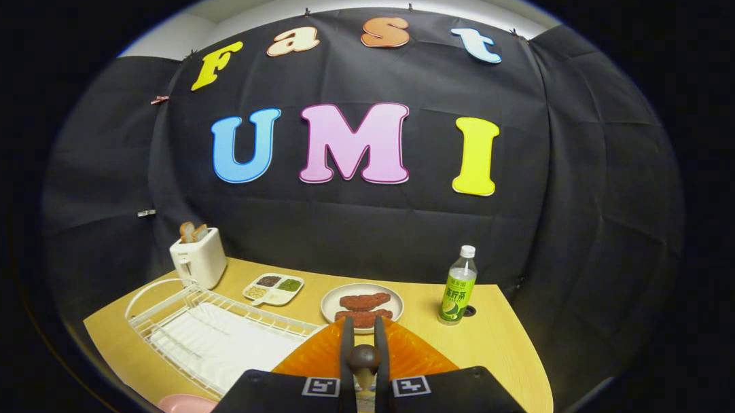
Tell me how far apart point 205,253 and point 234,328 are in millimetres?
269

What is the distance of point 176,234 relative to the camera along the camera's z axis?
73.2 centimetres

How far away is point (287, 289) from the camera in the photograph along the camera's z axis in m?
0.537

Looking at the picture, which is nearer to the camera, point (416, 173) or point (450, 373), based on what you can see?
point (450, 373)

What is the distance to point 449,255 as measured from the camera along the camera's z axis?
0.692 m

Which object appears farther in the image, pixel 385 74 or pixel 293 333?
pixel 385 74

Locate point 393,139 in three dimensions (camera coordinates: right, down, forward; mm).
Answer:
(79, -237, 653)

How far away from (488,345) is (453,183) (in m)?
0.531

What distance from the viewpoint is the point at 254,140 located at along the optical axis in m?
0.672

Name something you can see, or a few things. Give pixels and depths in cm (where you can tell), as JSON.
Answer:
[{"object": "orange plate", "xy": [415, 355]}, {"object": "brown spoon", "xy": [363, 359]}, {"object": "desk", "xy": [504, 342], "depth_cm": 31.2}]

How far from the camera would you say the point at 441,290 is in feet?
1.810

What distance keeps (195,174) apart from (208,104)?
35.1 cm

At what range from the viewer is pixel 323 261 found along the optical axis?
717mm

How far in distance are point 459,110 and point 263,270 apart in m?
0.886

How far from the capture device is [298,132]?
2.175 ft

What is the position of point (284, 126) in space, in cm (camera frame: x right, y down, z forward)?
(-27.3, -31.4, 66.2)

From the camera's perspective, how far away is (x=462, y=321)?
40.9cm

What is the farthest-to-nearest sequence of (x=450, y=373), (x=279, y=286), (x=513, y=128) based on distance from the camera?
1. (x=513, y=128)
2. (x=279, y=286)
3. (x=450, y=373)
